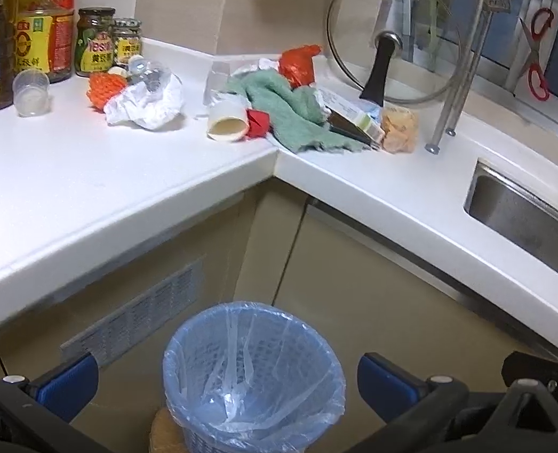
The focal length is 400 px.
which farther the spot at pixel (304, 209) or the spot at pixel (424, 211) - the spot at pixel (304, 209)
the spot at pixel (304, 131) depth estimate - 20.5 in
measured depth of the spot at pixel (15, 256) - 9.3 in
